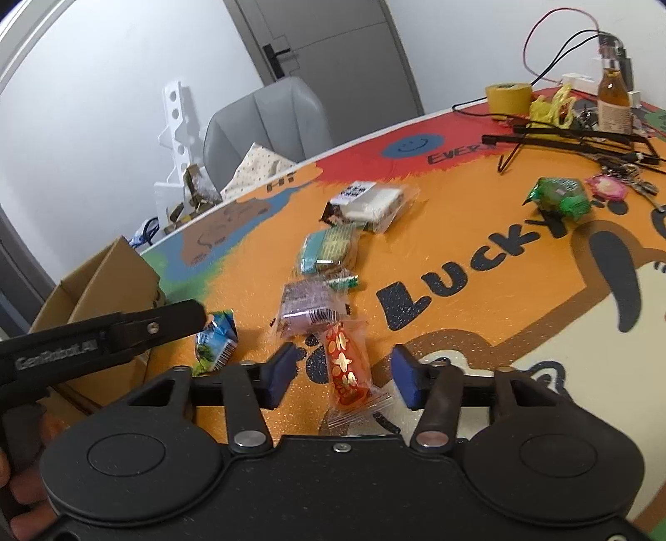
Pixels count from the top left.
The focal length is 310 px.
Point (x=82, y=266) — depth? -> 0.298 m
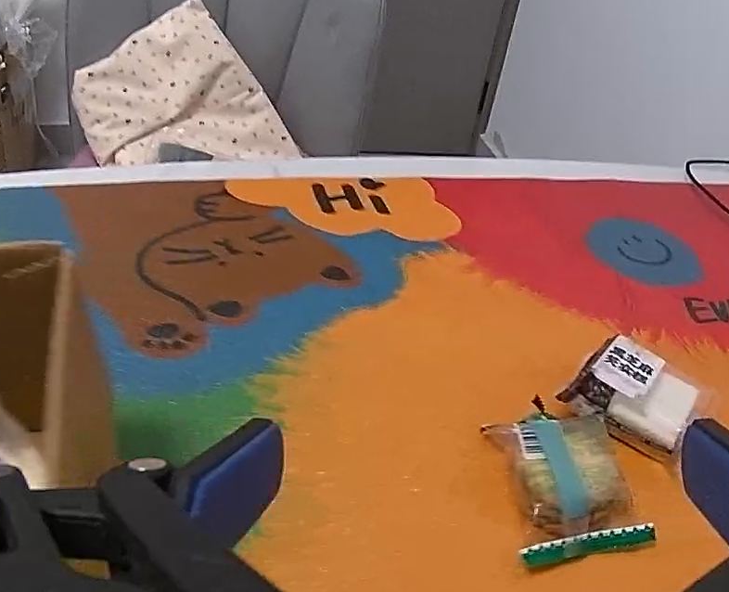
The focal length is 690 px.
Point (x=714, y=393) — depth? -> 0.368 m
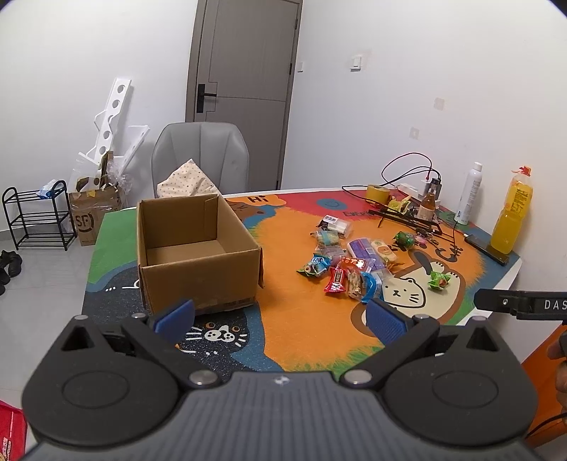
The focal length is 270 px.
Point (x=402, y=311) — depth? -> 0.398 m
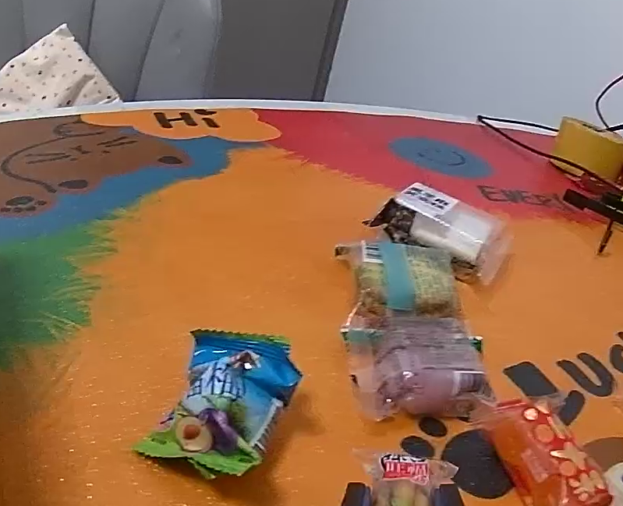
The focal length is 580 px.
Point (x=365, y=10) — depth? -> 1.826 m
